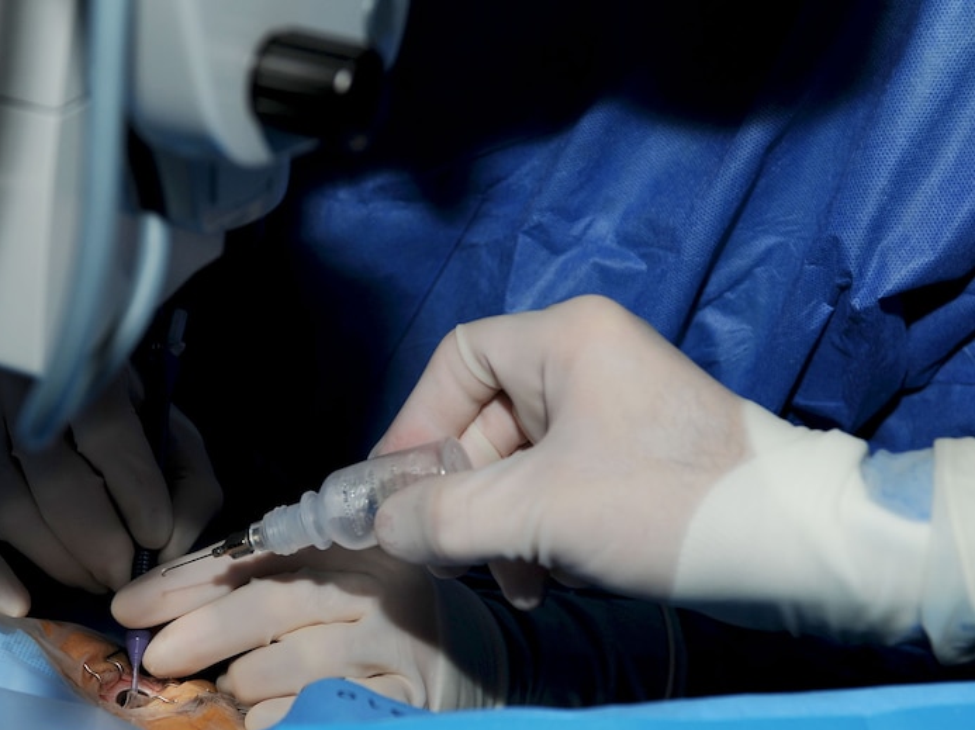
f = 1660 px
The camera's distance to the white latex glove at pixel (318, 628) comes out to 0.712 m.
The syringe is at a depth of 0.651 m.
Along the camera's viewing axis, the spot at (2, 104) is 0.486 m out.
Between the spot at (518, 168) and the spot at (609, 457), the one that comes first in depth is the spot at (609, 457).
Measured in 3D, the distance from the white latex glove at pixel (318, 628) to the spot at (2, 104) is 0.304 m.
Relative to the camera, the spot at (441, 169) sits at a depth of 0.756 m.
